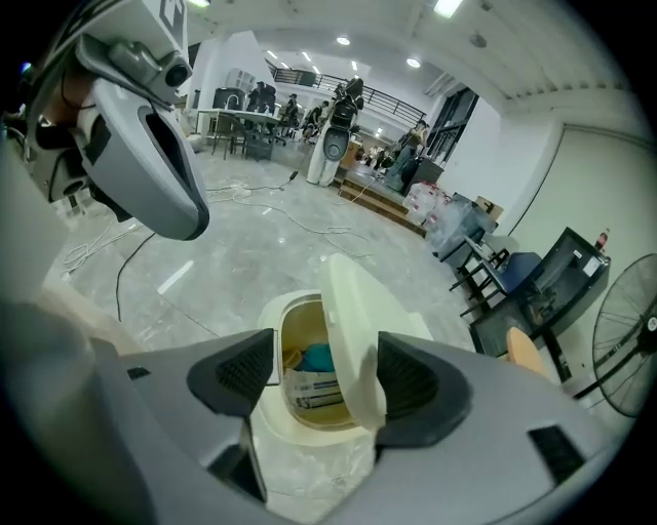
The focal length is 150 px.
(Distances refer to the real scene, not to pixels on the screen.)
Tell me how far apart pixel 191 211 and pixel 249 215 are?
112.9 cm

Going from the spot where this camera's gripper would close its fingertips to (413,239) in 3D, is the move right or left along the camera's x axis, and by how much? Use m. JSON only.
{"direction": "right", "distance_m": 1.160}

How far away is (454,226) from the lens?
153.6cm

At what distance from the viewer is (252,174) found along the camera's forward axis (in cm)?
171.0

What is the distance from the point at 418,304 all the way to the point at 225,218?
144.6cm

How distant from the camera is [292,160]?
252.8 centimetres

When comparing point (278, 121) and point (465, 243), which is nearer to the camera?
point (465, 243)

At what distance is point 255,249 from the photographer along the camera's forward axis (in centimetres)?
83.1

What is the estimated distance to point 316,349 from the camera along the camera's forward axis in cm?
42.3

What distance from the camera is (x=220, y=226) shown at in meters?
0.87

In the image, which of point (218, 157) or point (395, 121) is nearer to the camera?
point (218, 157)

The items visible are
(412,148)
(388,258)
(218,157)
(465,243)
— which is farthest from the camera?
(412,148)

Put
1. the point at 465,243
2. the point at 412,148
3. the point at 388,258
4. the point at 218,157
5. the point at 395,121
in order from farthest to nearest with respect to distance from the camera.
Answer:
1. the point at 395,121
2. the point at 412,148
3. the point at 218,157
4. the point at 465,243
5. the point at 388,258

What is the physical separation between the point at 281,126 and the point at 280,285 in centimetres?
326.2

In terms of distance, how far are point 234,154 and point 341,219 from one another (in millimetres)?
2563

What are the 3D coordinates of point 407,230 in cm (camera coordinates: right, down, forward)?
(117.3, -41.2, 207.2)

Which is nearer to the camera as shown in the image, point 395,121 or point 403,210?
point 403,210

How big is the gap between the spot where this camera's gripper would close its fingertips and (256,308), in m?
0.58

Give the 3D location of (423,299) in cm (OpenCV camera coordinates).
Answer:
(71.6, 30.4, 100.8)

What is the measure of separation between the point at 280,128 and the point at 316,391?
367.3 cm

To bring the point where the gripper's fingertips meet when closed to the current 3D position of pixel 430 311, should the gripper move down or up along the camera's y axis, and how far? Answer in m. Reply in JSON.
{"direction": "down", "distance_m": 0.319}

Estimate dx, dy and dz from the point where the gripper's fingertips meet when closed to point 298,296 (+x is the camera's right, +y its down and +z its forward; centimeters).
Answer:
(-3.6, 0.7, 13.1)

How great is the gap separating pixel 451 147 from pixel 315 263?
17.277 feet

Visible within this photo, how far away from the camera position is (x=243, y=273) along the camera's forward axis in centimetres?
69.6

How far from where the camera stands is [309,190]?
1.88 meters

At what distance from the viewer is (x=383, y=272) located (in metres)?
1.09

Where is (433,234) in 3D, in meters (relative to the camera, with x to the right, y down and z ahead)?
(1.513, -0.343, 1.906)
